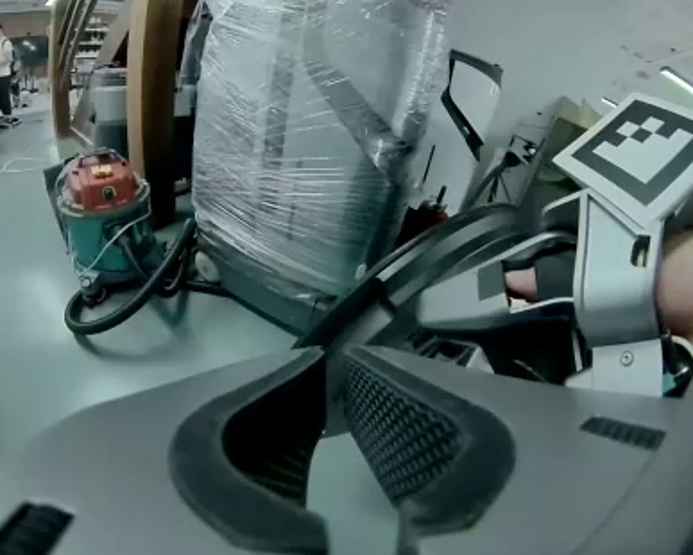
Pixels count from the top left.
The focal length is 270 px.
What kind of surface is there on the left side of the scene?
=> A smooth, shiny, greyish-green floor
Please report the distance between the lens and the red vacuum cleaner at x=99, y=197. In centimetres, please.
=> roughly 59.4 centimetres
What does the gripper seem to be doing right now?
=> Nothing clear; its jaws look empty
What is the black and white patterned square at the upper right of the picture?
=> A fiducial marker
